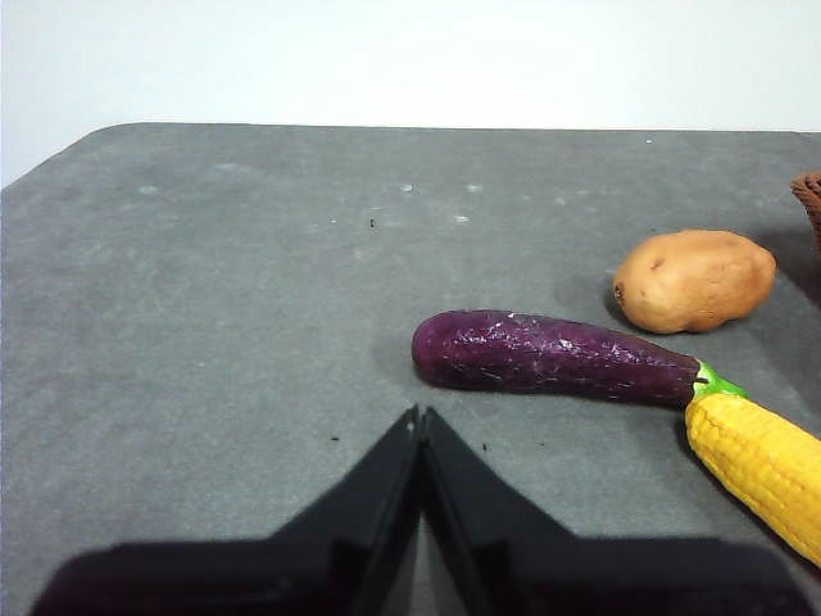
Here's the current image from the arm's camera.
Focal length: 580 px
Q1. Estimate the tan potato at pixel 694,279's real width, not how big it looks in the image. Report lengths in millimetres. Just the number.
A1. 64

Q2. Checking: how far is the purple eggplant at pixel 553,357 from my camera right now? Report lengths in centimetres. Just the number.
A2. 29.6

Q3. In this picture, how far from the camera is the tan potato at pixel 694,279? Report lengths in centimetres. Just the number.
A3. 34.0

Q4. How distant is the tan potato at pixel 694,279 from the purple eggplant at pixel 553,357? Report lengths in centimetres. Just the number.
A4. 11.0

